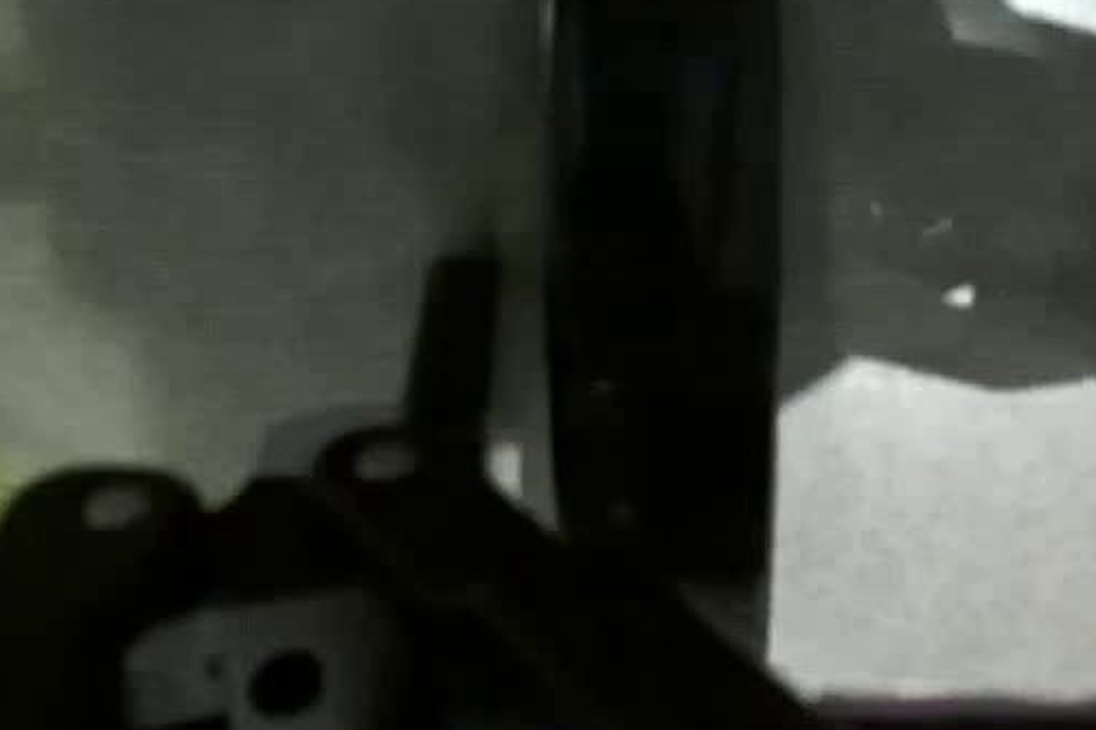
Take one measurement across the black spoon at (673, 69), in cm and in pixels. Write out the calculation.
Actual span ≈ 2.1 cm
Edges: (544, 68), (781, 70)
Apparent span = √((781 - 544)² + (70 - 68)²) = 237 px
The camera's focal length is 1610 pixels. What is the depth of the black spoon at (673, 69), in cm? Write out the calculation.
Distance from the camera = focal length × actual span / apparent span = 1610 × 2.1 / 237 = 14.3 cm
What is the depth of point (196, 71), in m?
0.151
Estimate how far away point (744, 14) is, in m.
0.139
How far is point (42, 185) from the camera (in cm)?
15.5
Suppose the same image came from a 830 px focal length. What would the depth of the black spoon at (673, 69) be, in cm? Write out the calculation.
Distance from the camera = focal length × actual span / apparent span = 830 × 2.1 / 237 = 7.4 cm
